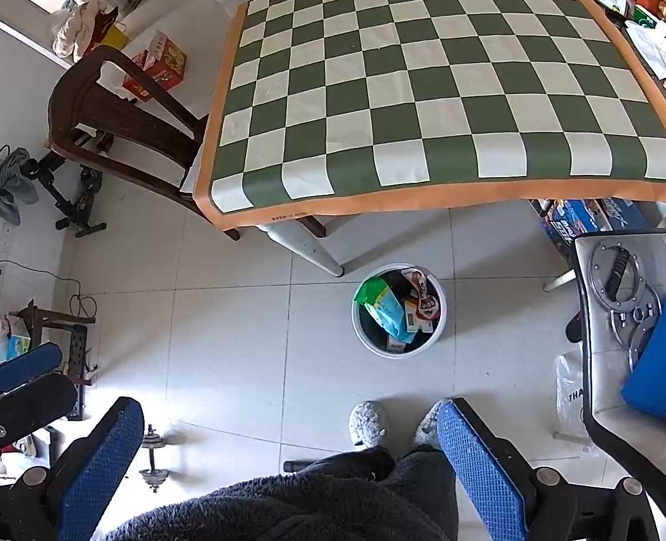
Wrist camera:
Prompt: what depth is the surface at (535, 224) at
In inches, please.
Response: ~42.1 inches.

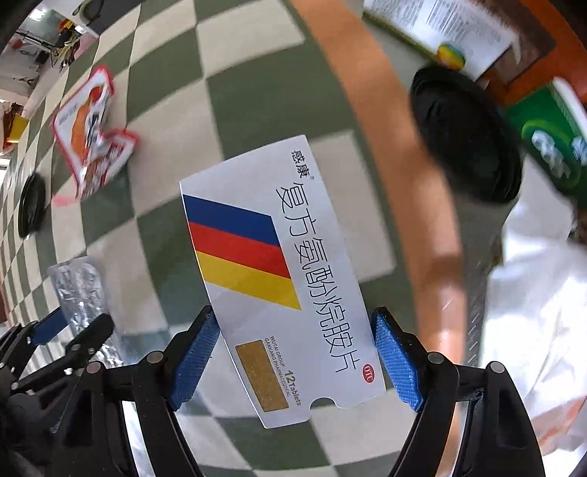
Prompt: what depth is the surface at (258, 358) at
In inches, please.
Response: ~4.5 inches.

